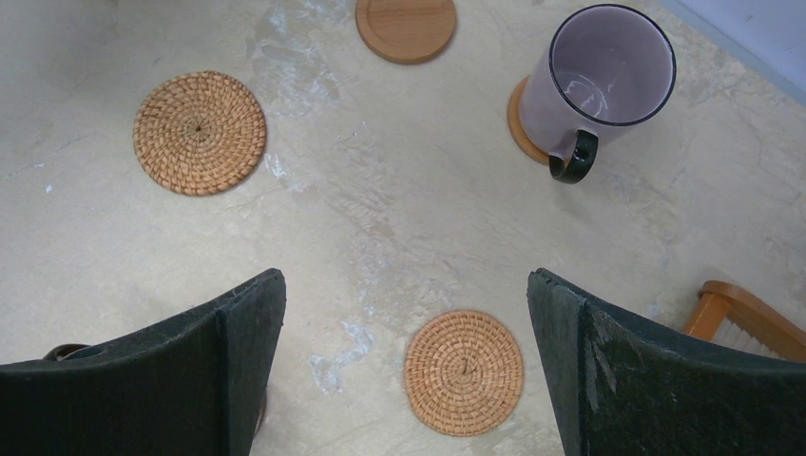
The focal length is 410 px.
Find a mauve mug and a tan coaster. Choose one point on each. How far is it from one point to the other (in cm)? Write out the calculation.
Mauve mug: at (600, 85), depth ≈ 35.2 cm
Tan coaster: at (200, 123), depth ≈ 34.3 cm
Gap across the image ≈ 34.1 cm
Depth gap = 35.2 - 34.3 = 0.9 cm
Straight-line distance = √(gap across the image² + depth gap²) = √(34.1² + 0.9²) = 34.1 cm
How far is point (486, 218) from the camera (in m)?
0.355
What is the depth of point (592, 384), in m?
0.098
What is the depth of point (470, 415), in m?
0.329
